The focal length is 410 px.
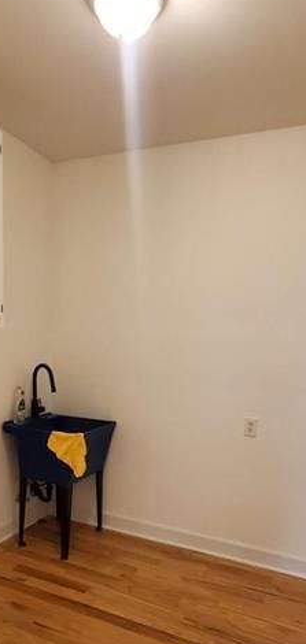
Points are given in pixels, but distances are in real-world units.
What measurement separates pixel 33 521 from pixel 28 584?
0.76 meters

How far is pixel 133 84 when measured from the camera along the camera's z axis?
81.4 inches

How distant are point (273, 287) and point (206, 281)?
375 millimetres

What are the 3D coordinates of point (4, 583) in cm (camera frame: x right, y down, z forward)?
(-78, 137, 189)

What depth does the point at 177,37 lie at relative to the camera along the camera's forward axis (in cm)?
179

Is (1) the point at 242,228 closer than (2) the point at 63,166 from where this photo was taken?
Yes

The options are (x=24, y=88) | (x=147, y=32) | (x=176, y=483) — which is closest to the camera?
(x=147, y=32)

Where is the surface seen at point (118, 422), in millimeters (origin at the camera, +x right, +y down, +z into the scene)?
(-228, 684, 2648)

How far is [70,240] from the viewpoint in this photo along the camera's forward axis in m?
2.84

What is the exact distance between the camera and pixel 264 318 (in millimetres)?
2376

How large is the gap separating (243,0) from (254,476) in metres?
2.11

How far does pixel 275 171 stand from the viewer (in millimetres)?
2432

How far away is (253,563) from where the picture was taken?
89.3 inches

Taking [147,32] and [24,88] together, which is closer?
[147,32]

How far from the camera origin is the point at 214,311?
8.12 feet

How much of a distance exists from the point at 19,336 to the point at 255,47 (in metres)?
1.83

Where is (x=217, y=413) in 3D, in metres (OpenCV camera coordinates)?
(0.38, 0.56, 2.43)

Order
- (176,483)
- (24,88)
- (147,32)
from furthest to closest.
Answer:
1. (176,483)
2. (24,88)
3. (147,32)

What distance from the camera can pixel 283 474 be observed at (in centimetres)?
226

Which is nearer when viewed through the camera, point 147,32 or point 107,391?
point 147,32

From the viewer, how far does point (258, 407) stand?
7.70 ft

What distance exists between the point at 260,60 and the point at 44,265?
1611mm

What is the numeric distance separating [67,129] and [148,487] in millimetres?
2177
